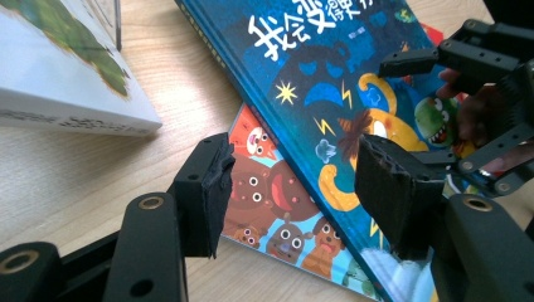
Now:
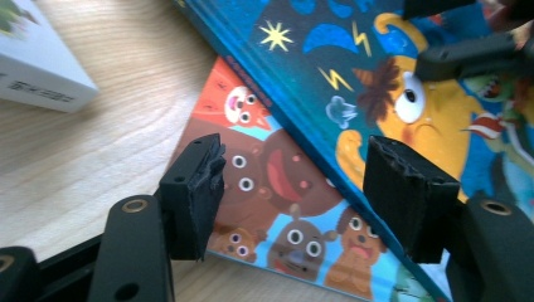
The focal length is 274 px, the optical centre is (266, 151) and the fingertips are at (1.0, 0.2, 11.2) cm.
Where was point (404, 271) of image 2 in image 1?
[355, 263]
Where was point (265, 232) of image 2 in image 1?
[266, 229]
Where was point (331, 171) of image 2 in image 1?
[314, 192]
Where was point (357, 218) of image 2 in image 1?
[327, 225]
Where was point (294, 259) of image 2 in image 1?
[283, 249]
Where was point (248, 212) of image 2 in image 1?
[257, 215]
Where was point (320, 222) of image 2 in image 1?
[302, 225]
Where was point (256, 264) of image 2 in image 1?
[259, 250]
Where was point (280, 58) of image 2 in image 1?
[287, 110]
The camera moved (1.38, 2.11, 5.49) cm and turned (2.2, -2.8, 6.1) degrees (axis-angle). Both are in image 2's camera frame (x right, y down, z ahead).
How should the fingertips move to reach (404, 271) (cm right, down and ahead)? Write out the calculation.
Same point in image 1: (355, 263)
Lens distortion: small
With the camera's turn undone = (355, 263) rotated by (-2.2, 2.8, -6.1) degrees = (384, 266)
Disparity in x = 384 - 404 = -20 px
Pixels from centre = 384 - 266 = 118 px
Depth = (focal length · move right - pixels from centre · move ahead) / disparity = (274 · 1.38 - 118 · 5.49) / (-20) = (378.12 - 647.82) / (-20) = -269.7 / (-20) = 13.5 cm
Right of the camera = (x - centre x) · depth / focal length = (404 - 266) · 13.5 / 274 = 6.8 cm
Down from the camera = (y - centre y) · depth / focal length = (271 - 151) · 13.5 / 274 = 5.9 cm
From the fingertips = (right, down, depth) - fingertips = (6.8, 5.9, 13.5) - (1.0, 0.2, 11.2) = (5.8, 5.7, 2.3) cm
Is that point where the fingertips would close? no
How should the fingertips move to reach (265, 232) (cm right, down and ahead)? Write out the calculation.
Same point in image 1: (266, 229)
Lens distortion: small
With the camera's turn undone = (266, 229) rotated by (-2.2, 2.8, -6.1) degrees = (288, 239)
Disparity in x = 288 - 265 = 23 px
Pixels from centre = 288 - 266 = 22 px
Depth = (focal length · move right - pixels from centre · move ahead) / disparity = (274 · 1.38 - 22 · 5.49) / 23 = (378.12 - 120.78) / 23 = 257.34 / 23 = 11.2 cm
Right of the camera = (x - centre x) · depth / focal length = (265 - 266) · 11.2 / 274 = 0.0 cm
Down from the camera = (y - centre y) · depth / focal length = (232 - 151) · 11.2 / 274 = 3.3 cm
From the fingertips = (right, down, depth) - fingertips = (0.0, 3.3, 11.2) - (1.0, 0.2, 11.2) = (-1.0, 3.1, 0.0) cm
Is that point where the fingertips would close? no
